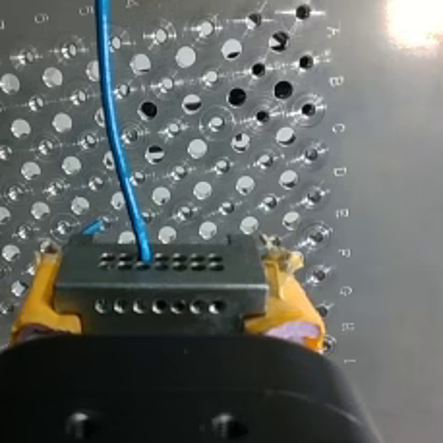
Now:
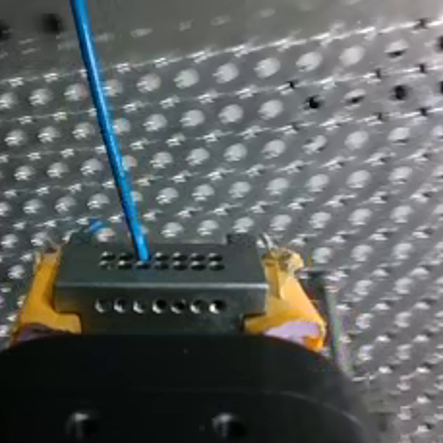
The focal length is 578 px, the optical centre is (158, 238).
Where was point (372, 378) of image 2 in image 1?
hidden
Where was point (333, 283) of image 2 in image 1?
hidden
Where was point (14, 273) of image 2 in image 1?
out of view
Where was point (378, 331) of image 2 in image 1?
hidden
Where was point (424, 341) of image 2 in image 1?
hidden
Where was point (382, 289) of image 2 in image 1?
hidden
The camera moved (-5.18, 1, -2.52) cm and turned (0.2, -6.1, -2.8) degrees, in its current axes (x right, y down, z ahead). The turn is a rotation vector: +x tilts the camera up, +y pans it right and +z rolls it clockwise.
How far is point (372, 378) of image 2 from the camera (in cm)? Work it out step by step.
Same point in image 1: hidden, so can't triangulate
Depth by eye ~ 33.3 cm
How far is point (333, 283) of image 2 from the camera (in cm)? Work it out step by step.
Same point in image 1: hidden, so can't triangulate
Depth by eye ~ 31.8 cm
